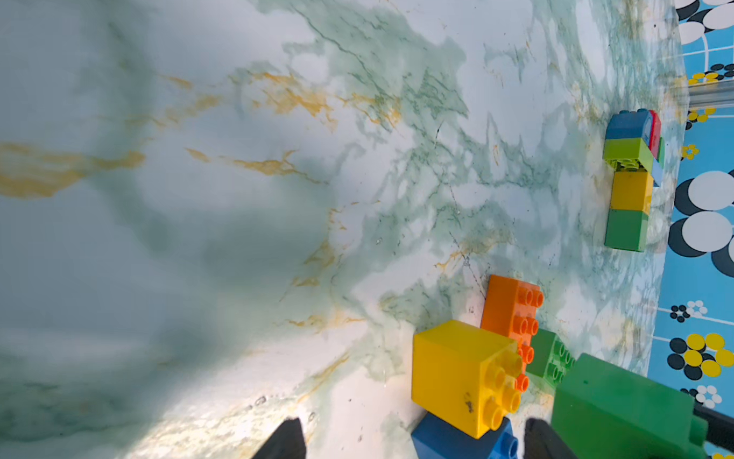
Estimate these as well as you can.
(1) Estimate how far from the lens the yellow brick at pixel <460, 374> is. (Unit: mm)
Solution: Approximately 152 millimetres.
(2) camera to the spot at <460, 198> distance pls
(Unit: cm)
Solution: Approximately 18.9 centimetres.
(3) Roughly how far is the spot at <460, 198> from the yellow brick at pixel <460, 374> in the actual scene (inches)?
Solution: Approximately 3.3 inches.
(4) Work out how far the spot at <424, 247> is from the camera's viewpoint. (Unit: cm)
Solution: Approximately 17.4 centimetres.
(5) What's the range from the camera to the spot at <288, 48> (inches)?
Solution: Approximately 4.8 inches.
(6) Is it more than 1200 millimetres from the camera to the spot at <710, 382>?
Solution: No.
